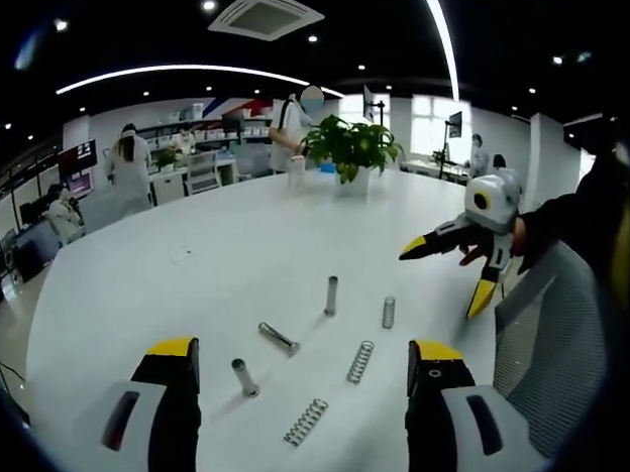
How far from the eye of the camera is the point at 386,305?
288mm

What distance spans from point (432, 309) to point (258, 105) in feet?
20.272

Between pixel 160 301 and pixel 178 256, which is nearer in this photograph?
pixel 160 301

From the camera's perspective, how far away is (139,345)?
7.32 inches

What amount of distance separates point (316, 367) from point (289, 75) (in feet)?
17.888

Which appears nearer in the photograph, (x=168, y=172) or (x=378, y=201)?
(x=378, y=201)

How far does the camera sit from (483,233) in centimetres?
22.5

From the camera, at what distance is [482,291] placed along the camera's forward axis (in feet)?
0.559

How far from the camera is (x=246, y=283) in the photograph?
33.2 cm

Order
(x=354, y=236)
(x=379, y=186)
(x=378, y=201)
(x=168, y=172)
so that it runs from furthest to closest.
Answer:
(x=168, y=172) > (x=379, y=186) > (x=378, y=201) > (x=354, y=236)

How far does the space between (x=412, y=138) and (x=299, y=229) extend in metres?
4.838

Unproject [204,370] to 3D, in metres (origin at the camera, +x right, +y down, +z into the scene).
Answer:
(-0.123, 0.150, 0.180)

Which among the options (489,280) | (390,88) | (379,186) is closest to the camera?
(489,280)

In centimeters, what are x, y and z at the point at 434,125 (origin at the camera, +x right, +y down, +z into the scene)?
(269.9, -250.0, 378.8)

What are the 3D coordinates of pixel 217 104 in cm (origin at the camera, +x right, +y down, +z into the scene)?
(-243.5, -339.1, 427.8)

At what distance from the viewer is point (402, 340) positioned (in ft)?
0.750

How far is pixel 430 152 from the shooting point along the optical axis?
3.998 meters

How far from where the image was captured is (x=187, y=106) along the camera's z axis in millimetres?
3836

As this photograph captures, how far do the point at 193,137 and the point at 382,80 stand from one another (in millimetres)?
4316

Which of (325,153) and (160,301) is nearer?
(160,301)

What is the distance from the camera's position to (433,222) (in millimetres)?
604

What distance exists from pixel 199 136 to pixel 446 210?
16.616 ft

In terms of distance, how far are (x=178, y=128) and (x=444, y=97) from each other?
6.205 m
